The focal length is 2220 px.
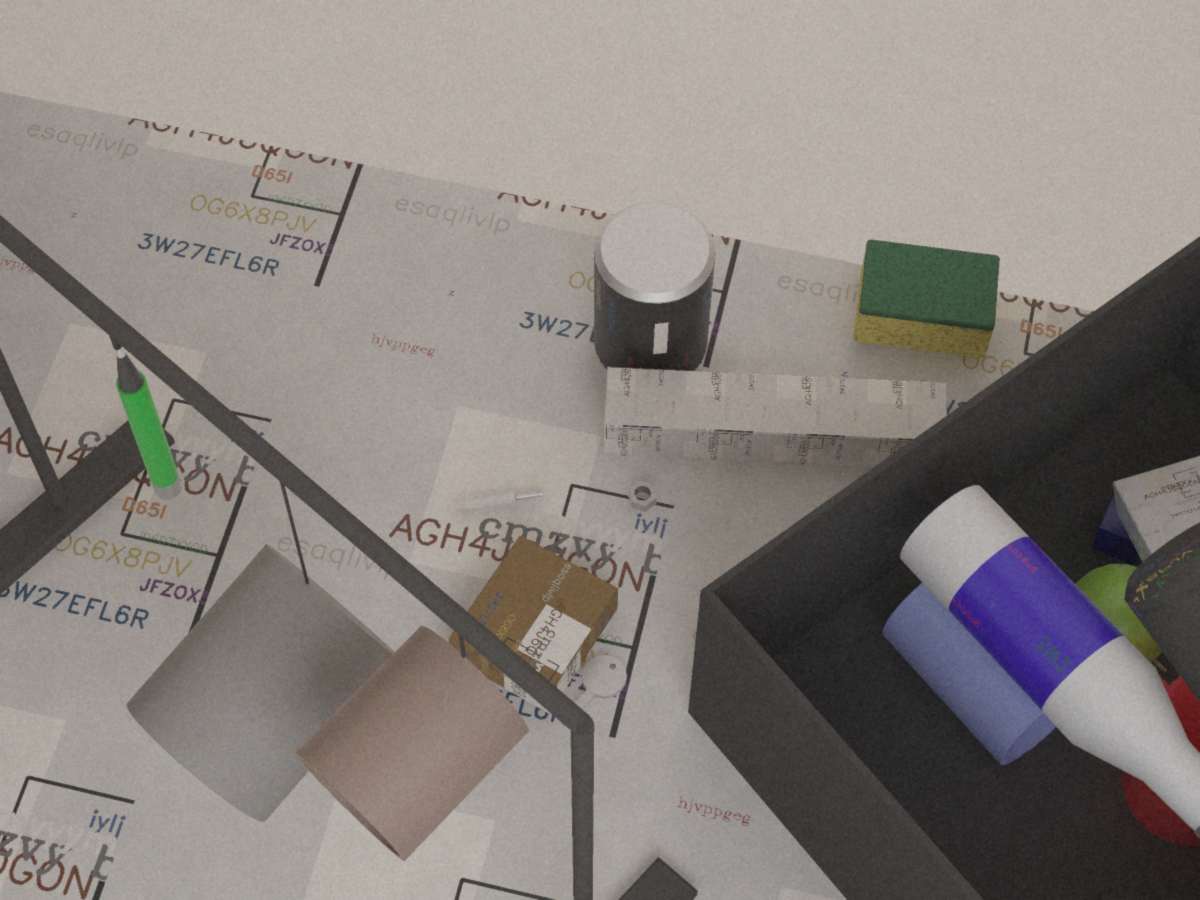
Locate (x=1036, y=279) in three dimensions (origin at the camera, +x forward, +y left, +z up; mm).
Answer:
(2314, -455, 178)

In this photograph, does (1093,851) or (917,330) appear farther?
(917,330)

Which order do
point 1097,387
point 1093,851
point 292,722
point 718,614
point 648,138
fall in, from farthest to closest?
point 648,138 → point 1097,387 → point 1093,851 → point 718,614 → point 292,722

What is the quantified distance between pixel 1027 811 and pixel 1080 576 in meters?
0.159

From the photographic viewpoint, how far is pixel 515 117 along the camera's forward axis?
7.915ft

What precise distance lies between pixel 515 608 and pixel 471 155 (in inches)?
45.14

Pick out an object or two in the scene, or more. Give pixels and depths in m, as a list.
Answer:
- mug (413, 741): 0.952 m
- box (765, 416): 1.376 m

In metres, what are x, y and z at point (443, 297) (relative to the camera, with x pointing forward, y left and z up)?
(1.463, 0.103, 0.101)

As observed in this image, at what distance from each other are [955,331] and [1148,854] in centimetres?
35.1

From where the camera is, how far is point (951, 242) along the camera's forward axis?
2.336 meters

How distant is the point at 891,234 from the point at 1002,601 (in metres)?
1.197

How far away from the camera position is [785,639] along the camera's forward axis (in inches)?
52.18

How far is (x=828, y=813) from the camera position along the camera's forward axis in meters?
1.206

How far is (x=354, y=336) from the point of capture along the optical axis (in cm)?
144.8

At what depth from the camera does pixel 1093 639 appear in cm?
117.2

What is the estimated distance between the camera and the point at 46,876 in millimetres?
1271

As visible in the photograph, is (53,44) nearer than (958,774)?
No

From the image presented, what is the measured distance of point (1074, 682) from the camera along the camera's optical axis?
1167 mm
